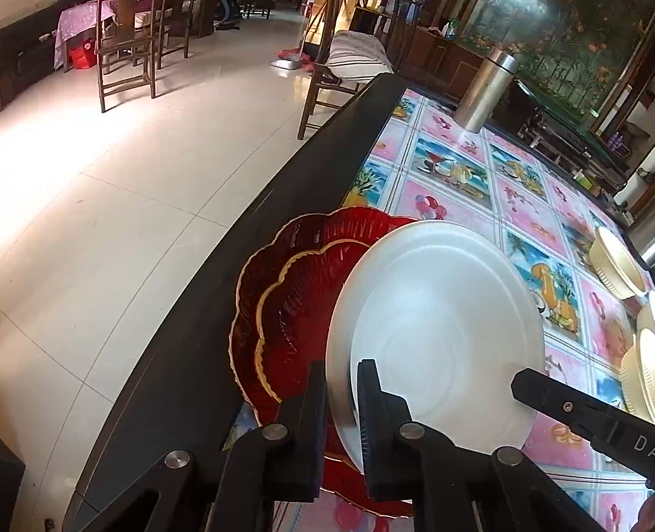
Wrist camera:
<question>Tell me if pixel <406, 445> is farther away than pixel <470, 399>. (yes/no)</question>
<answer>no</answer>
<question>Tell me if pixel <220, 182> is farther away than the white plate at <439, 324>. (yes/no)</question>
<answer>yes</answer>
<question>Tell me if pixel <362, 173> is farther away than pixel <389, 447>. (yes/no)</question>
<answer>yes</answer>
